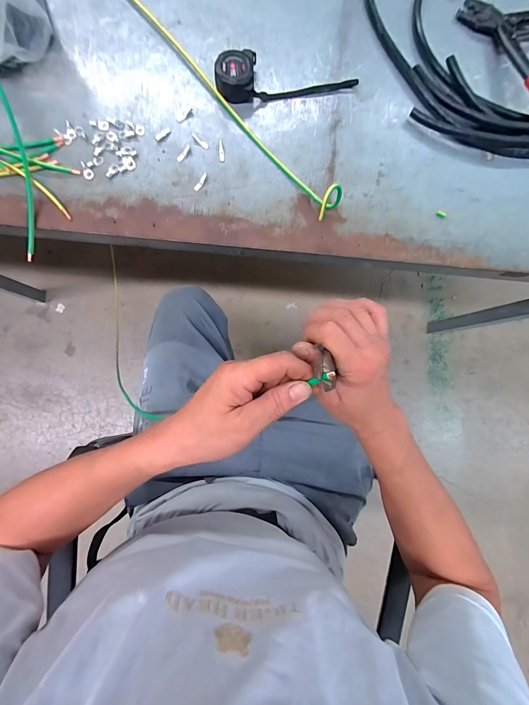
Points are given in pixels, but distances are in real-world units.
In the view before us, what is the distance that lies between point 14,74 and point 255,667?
787 millimetres

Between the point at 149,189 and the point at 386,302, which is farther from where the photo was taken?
the point at 386,302

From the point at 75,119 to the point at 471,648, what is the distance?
31.43 inches

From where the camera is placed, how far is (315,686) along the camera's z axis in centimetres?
20.4

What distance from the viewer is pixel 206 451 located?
0.24 m

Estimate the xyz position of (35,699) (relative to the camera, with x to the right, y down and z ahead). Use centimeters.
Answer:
(-13.4, 20.2, 17.2)

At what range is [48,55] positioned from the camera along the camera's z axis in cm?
46.1

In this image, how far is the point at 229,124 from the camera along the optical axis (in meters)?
0.46

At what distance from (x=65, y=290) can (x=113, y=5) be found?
2.713 ft

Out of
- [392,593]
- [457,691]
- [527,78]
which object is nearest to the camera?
[457,691]

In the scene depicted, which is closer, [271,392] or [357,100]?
[271,392]

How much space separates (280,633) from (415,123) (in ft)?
2.24

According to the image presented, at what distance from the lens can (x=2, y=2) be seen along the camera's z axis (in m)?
0.37

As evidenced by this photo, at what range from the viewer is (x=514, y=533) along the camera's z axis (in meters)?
1.04

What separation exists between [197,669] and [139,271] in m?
1.08

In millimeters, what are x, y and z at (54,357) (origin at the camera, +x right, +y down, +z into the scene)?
(-722, 17, 1011)

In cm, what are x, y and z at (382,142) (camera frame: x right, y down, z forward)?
(18.8, -33.6, 47.1)

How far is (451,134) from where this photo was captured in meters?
0.47

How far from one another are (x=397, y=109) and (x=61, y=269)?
1140 millimetres

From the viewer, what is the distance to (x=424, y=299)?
1098 mm

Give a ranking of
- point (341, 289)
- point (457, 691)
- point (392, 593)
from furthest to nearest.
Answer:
point (341, 289) → point (392, 593) → point (457, 691)

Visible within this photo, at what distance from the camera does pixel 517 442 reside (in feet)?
3.49

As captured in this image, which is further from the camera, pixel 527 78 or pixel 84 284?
pixel 84 284
